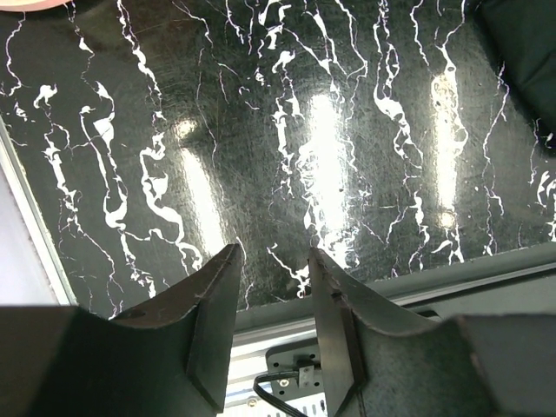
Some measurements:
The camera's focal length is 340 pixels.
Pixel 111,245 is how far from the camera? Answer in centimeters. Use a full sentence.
Looking through the camera, pixel 111,245 is about 30.4cm away.
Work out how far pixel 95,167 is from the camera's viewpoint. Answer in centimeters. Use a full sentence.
Looking through the camera, pixel 95,167 is about 28.2cm away.
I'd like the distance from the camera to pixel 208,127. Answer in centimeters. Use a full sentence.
From the viewpoint of this photo, pixel 208,127 is 28.6cm away.
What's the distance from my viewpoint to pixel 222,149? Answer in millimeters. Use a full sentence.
From where the picture was taken, pixel 222,149 is about 294mm away.
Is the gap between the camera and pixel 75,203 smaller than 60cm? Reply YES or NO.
YES
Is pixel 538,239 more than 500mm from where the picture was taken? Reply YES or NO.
NO
